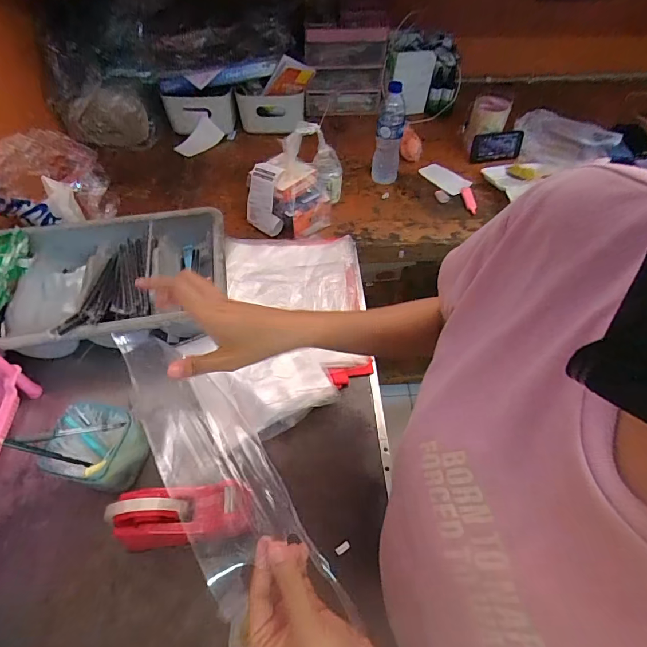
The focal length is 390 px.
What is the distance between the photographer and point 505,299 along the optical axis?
0.26m

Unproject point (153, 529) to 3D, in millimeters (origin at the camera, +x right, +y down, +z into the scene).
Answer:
(-206, 249, 471)

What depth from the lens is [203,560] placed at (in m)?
0.29

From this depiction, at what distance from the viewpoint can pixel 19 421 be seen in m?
0.66

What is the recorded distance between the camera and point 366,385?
66.0 centimetres

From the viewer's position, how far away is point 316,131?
2.712 feet

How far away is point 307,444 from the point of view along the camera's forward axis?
1.999 ft

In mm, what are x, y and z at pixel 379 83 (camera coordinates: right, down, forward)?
(174, -741, 1204)

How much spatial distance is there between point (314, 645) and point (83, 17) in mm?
1275

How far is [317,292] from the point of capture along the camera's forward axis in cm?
75.7

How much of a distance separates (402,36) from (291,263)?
2.706 ft

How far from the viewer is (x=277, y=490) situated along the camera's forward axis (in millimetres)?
337

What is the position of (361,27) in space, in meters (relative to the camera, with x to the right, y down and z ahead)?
(0.106, -0.839, 1.105)

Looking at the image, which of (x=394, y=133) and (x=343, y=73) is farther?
(x=343, y=73)

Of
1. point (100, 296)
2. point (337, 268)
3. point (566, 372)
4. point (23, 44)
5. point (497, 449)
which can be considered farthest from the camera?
point (23, 44)

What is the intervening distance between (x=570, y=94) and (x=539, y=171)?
361mm

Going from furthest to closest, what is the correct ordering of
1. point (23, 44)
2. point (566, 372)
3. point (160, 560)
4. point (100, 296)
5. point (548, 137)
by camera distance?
point (548, 137) → point (23, 44) → point (100, 296) → point (160, 560) → point (566, 372)

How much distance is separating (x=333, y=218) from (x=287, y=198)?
119 millimetres

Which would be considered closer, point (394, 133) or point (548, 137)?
point (394, 133)

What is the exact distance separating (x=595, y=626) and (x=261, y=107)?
3.989 feet

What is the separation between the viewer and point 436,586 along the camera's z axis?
267 millimetres

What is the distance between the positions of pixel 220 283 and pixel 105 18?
78.0cm

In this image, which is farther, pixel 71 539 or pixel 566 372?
pixel 71 539
